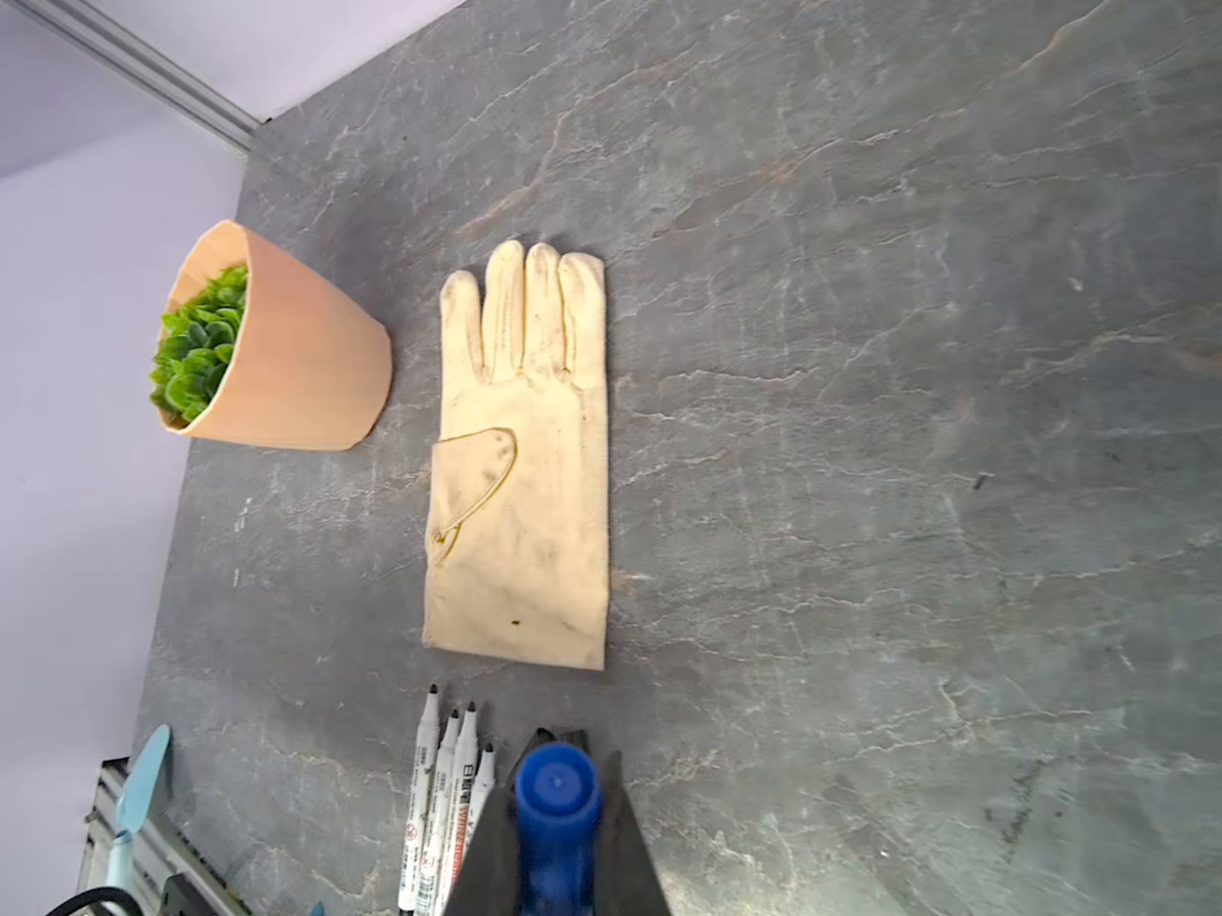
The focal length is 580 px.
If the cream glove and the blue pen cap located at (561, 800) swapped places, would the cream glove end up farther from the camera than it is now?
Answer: No.
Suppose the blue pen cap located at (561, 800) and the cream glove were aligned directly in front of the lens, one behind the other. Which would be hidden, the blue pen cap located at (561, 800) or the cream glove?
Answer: The cream glove.
